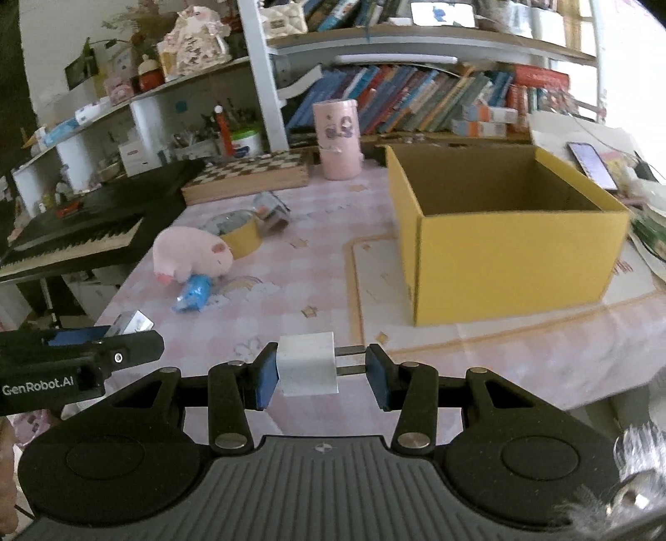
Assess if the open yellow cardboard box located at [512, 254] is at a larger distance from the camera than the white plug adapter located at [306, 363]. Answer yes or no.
yes
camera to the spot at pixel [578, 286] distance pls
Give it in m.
0.243
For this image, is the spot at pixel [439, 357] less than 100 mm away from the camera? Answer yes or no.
no
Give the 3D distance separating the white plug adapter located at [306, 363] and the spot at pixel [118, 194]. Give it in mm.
882
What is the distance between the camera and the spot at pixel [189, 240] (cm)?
36.9
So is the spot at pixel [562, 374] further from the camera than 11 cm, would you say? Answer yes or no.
yes
